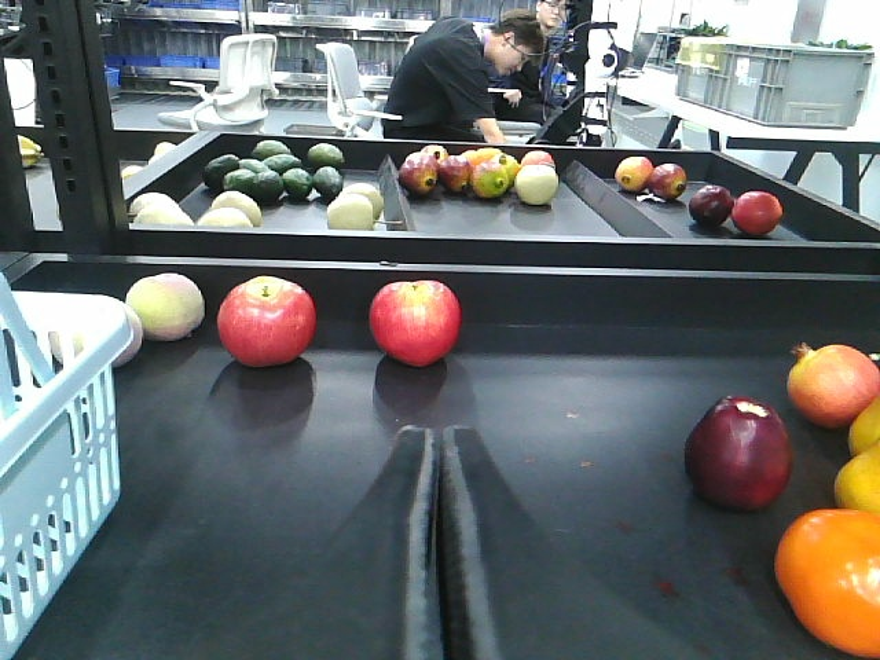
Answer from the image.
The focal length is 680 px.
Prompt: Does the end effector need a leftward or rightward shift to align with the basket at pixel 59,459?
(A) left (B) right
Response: A

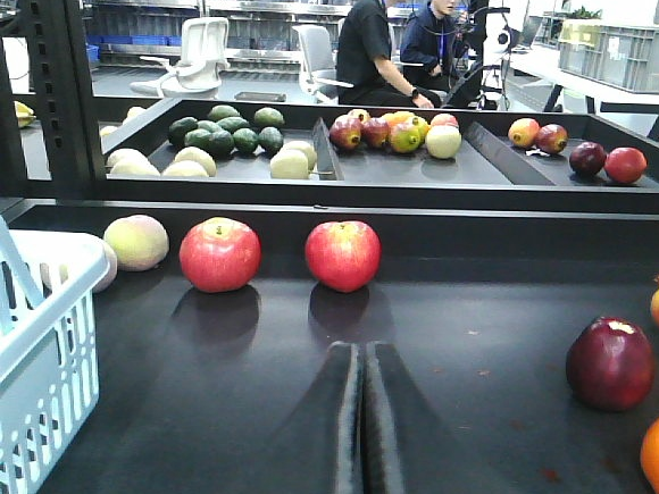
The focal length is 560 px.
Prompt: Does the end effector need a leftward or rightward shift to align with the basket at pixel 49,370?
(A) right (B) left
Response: B

